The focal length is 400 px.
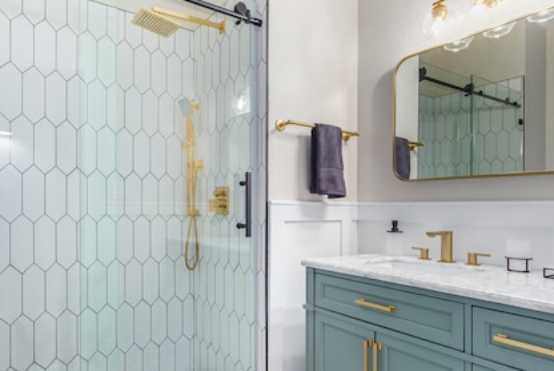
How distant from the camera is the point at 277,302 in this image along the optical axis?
1999 millimetres

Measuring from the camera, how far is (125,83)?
217 centimetres

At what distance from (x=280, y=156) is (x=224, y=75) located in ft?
1.84

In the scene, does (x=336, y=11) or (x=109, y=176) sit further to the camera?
(x=336, y=11)

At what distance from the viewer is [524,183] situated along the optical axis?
5.65ft

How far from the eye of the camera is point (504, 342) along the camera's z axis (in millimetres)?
1163

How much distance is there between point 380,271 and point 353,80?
4.13 feet

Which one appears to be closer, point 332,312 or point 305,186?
point 332,312

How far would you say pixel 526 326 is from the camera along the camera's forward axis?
1.13 m

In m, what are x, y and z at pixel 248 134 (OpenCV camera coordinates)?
(-0.15, -0.26, 2.09)

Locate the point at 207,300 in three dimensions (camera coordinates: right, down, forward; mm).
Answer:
(-412, 673, 2308)

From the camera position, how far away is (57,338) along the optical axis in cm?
211

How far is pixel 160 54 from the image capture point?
230 centimetres

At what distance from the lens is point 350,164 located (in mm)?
2360

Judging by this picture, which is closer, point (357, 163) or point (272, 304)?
point (272, 304)

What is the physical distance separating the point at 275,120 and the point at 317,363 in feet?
3.75

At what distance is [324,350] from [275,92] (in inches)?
48.1

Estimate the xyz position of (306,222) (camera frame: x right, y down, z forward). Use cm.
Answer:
(15, 19, 212)

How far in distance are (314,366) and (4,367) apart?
1590 mm

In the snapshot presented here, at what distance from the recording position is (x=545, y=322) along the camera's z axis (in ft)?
3.60

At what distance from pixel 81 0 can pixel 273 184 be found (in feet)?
4.01
